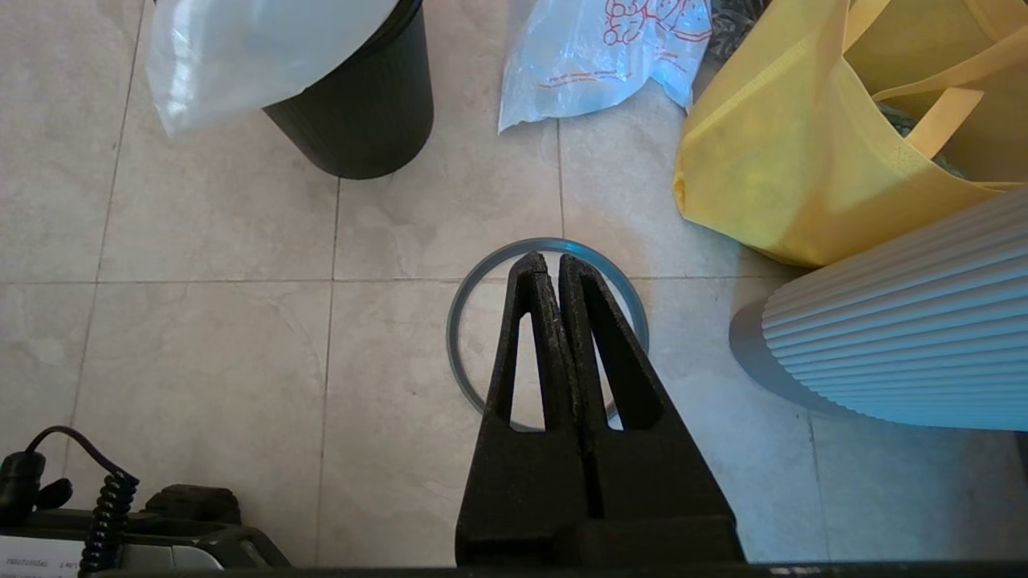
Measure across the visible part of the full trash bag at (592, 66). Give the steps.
Physical span ≈ 25.0 cm
Opposite edges: (506, 66), (699, 66)
Span in the image = 699 − 506 = 193 px
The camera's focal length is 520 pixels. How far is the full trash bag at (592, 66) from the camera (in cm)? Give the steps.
Depth = focal length × physical span ÷ span in the image = 520 × 25.0 ÷ 193 = 67.4 cm
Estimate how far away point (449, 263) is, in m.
0.680
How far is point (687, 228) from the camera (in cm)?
69.4
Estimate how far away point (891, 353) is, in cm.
40.2
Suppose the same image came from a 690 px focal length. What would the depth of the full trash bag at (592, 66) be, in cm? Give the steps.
Depth = focal length × physical span ÷ span in the image = 690 × 25.0 ÷ 193 = 89.4 cm
